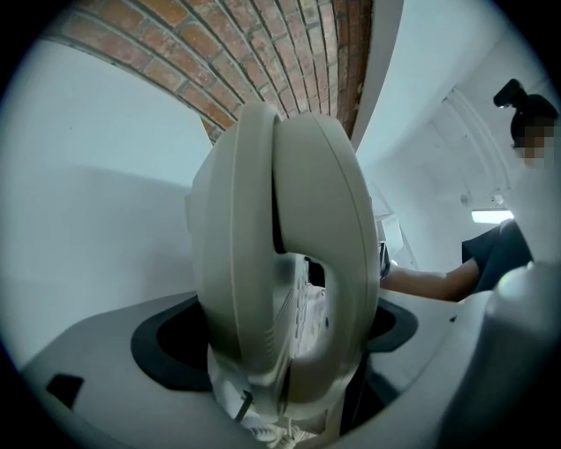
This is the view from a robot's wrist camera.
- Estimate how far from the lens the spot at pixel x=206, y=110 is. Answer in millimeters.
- 304 mm
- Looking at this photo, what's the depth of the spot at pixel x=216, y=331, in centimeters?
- 6.1 cm
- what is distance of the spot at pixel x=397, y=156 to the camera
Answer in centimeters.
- 198.5 cm
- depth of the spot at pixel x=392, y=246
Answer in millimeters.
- 167 mm
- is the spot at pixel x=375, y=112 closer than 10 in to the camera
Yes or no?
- no
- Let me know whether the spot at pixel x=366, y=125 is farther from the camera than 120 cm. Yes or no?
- no
